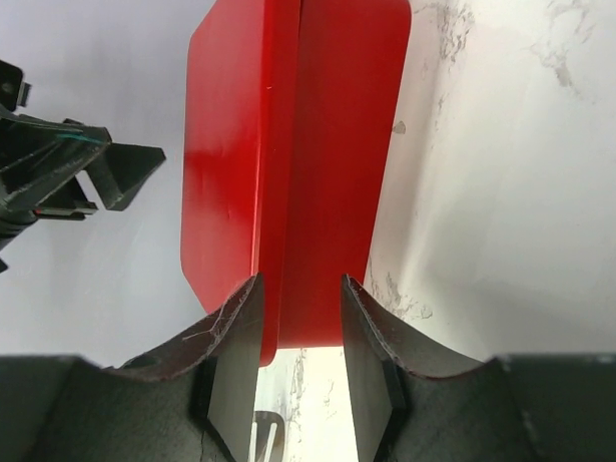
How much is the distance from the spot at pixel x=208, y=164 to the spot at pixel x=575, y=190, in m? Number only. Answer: 0.187
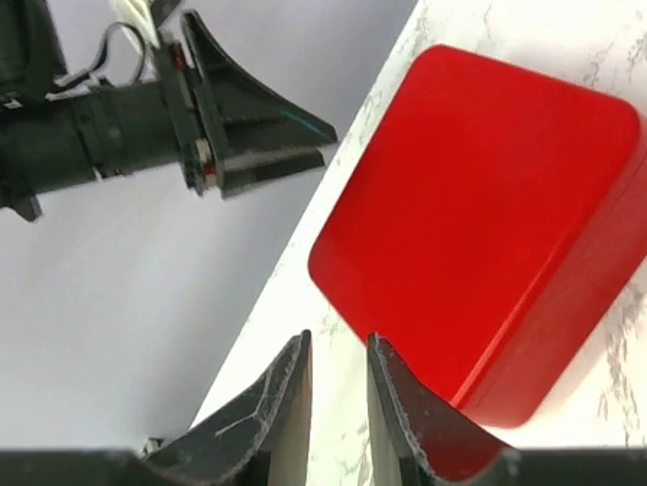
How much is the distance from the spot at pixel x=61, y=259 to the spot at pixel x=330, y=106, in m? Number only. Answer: 0.311
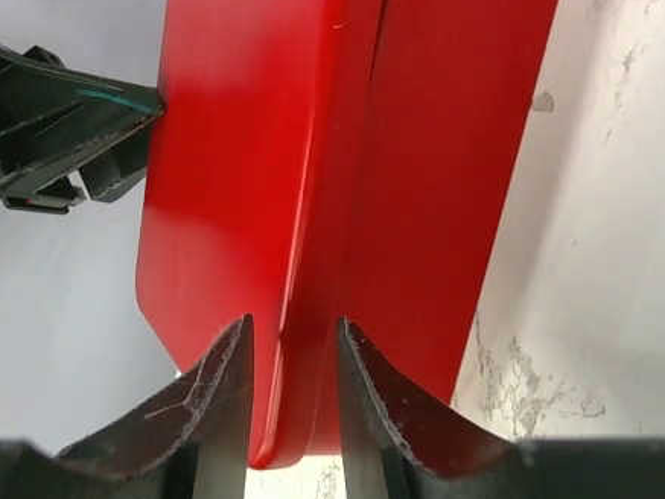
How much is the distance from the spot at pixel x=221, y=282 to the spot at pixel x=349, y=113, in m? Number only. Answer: 0.073
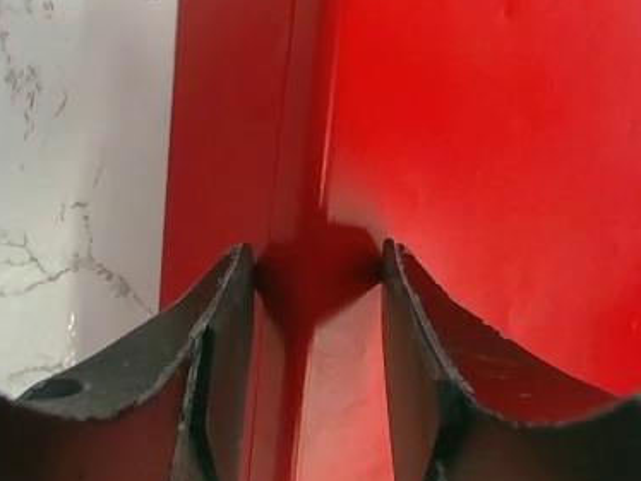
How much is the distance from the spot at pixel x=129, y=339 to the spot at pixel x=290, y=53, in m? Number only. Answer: 0.071
